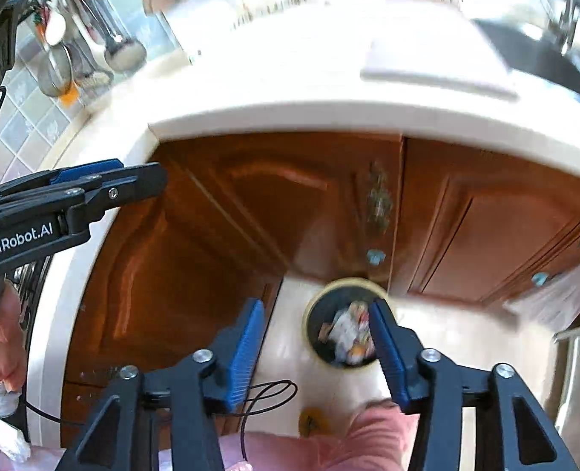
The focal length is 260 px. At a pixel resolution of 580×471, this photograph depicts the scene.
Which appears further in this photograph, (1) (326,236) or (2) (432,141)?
(1) (326,236)

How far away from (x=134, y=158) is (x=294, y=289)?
78.8 cm

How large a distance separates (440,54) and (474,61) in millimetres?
44

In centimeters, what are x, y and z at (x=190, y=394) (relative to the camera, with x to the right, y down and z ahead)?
(-2.9, 4.4, 6.1)

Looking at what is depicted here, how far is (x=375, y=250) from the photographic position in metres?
0.538

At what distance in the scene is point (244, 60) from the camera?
360 millimetres

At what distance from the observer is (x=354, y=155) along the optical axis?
301mm

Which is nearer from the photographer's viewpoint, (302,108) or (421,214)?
(302,108)

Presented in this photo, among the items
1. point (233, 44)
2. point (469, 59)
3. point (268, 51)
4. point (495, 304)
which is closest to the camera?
point (469, 59)

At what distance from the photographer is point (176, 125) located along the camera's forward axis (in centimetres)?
34.2

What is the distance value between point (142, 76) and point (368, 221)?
24.46 inches

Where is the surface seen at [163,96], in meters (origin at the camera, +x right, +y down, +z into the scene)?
(-0.236, -0.254, 0.399)

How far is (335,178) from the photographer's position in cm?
36.1

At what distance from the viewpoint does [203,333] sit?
622 mm

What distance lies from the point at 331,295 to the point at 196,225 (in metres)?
0.454

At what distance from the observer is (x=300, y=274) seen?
976 millimetres

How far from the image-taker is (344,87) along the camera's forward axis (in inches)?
9.66

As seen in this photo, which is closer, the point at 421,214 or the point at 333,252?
the point at 421,214

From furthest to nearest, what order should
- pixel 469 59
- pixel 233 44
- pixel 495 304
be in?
pixel 495 304, pixel 233 44, pixel 469 59

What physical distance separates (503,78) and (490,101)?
0.061m

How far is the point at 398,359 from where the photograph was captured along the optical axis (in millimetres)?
73

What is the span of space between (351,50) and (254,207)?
353 mm

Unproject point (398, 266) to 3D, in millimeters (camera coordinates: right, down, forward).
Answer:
(255, 73, 587)
